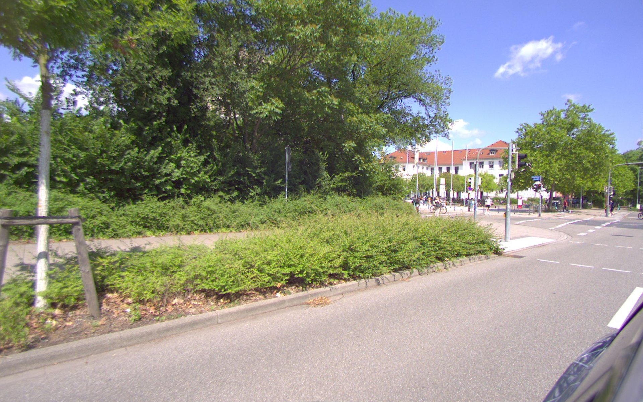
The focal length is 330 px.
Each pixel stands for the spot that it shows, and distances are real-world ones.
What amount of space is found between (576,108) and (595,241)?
35.8m

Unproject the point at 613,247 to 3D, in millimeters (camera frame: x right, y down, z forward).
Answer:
(10036, 1642, 11262)

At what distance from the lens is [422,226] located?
7.72 m

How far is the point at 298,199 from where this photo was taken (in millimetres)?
13365

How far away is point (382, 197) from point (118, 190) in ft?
40.9

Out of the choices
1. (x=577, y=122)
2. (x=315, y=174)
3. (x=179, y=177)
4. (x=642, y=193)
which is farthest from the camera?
(x=642, y=193)

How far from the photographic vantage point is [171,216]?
1029cm

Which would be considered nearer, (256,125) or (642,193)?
(256,125)

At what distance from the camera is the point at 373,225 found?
6.89 meters

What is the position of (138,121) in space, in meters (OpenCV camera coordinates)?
(-6.34, -2.60, 11.80)

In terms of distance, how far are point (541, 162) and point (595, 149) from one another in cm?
521

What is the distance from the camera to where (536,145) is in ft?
133

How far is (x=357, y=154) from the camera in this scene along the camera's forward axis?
52.3 ft

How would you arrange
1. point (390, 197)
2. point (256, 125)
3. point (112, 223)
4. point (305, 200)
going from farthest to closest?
point (390, 197) → point (256, 125) → point (305, 200) → point (112, 223)

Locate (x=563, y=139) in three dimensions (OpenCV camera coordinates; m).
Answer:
(27.01, -6.05, 36.49)

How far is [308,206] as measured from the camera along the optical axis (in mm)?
13325

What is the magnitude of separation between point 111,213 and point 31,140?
260 cm

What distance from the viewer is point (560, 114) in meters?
39.9

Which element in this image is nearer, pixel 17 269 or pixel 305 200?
pixel 17 269

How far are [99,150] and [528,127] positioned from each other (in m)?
43.2

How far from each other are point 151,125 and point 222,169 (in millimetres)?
3084

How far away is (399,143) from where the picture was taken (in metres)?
22.9

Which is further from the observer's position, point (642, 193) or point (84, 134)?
point (642, 193)
